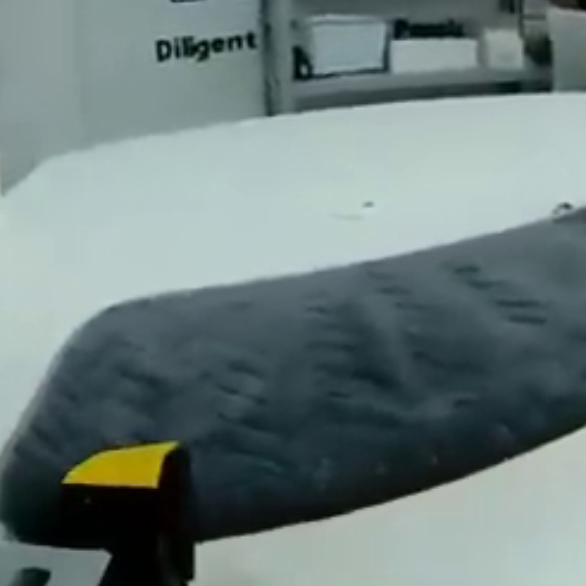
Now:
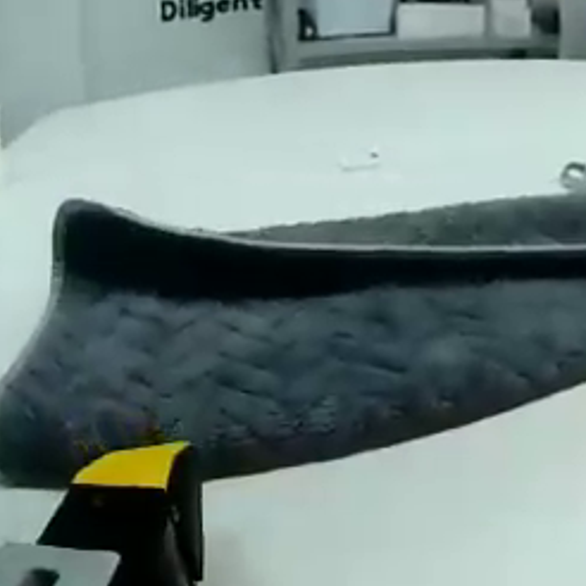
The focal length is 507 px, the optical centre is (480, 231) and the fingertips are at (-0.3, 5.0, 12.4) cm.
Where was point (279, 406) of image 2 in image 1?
[281, 466]
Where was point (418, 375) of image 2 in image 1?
[413, 430]
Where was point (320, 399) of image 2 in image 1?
[320, 458]
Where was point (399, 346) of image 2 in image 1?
[393, 403]
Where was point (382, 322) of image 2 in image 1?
[376, 380]
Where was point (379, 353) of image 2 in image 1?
[375, 410]
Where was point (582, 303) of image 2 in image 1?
[573, 351]
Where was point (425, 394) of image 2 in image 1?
[421, 449]
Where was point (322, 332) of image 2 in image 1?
[319, 392]
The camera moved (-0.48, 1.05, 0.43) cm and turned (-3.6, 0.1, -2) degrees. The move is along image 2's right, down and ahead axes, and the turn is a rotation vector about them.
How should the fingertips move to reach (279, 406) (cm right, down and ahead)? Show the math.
Same point in image 1: (281, 466)
Lens distortion: too large to triangulate
Depth by eye ≈ 15.7 cm
Right of the camera ≈ -6.9 cm
Down from the camera ≈ 6.0 cm
From the fingertips = (right, down, depth) - fingertips = (-6.9, 6.0, 15.7) - (-0.3, 5.0, 12.4) = (-6.6, 1.0, 3.3) cm
Is that point where the fingertips would close? no
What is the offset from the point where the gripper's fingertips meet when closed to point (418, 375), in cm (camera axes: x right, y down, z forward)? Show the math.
Same point in image 1: (413, 430)
Lens distortion: too large to triangulate
Depth by eye ≈ 17.7 cm
Right of the camera ≈ -2.2 cm
Down from the camera ≈ 5.2 cm
From the fingertips = (right, down, depth) - fingertips = (-2.2, 5.2, 17.7) - (-0.3, 5.0, 12.4) = (-1.9, 0.2, 5.3) cm
Is that point where the fingertips would close? no
